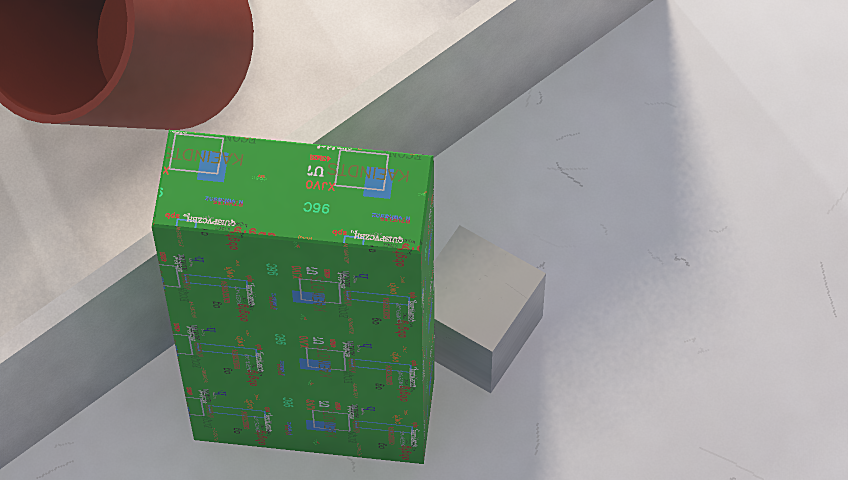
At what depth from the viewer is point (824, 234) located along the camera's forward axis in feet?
3.503

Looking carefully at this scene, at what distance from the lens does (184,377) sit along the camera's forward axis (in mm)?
980

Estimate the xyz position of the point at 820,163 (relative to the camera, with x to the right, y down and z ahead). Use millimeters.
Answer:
(152, -29, 1081)

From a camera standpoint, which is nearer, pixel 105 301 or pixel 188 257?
pixel 188 257

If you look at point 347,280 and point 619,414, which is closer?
point 347,280

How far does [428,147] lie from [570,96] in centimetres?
6.3

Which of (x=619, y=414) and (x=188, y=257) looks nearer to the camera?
(x=188, y=257)

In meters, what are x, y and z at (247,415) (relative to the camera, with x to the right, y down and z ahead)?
(-0.063, 0.062, 1.003)

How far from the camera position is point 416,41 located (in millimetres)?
1104

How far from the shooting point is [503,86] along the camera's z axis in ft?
3.536

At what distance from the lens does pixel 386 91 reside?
39.78 inches

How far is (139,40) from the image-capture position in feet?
3.148

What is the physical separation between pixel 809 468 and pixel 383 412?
160 mm

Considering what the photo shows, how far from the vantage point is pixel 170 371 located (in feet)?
3.423

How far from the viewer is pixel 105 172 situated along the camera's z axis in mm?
1078

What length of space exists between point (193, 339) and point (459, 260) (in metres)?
0.119

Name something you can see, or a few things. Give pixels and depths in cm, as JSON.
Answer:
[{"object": "cube", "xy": [483, 307], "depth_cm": 101.4}]

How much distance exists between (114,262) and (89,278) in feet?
0.034
